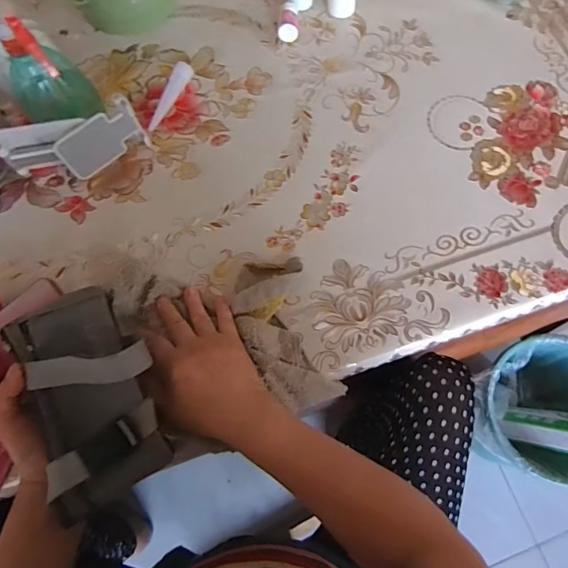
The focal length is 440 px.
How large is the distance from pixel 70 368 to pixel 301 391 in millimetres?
209

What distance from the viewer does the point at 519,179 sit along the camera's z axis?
51.5cm

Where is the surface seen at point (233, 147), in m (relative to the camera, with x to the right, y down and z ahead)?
(-0.060, -0.170, 0.568)

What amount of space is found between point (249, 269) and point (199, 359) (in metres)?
0.122

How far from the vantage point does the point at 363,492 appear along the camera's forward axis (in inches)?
14.38

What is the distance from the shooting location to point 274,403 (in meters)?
0.416

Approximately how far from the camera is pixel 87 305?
42.0 centimetres

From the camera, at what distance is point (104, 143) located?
549mm

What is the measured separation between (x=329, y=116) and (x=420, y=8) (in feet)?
0.751

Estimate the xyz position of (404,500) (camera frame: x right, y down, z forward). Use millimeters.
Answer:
(99, 176, 346)

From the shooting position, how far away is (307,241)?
1.677 feet

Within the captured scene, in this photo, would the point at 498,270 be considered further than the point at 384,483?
Yes

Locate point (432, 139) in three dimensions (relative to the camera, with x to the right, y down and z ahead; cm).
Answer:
(18.8, -18.0, 54.6)

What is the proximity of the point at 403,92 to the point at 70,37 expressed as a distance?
469 mm

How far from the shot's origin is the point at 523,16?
0.603m

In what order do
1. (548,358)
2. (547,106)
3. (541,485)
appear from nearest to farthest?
(547,106) < (548,358) < (541,485)

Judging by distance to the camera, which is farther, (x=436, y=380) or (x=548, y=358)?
(x=548, y=358)

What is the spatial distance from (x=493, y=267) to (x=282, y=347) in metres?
0.250

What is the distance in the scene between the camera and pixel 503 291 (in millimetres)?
465

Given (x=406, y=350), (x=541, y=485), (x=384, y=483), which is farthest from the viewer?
(x=541, y=485)

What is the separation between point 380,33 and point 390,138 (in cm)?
17.6

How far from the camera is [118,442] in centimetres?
37.2
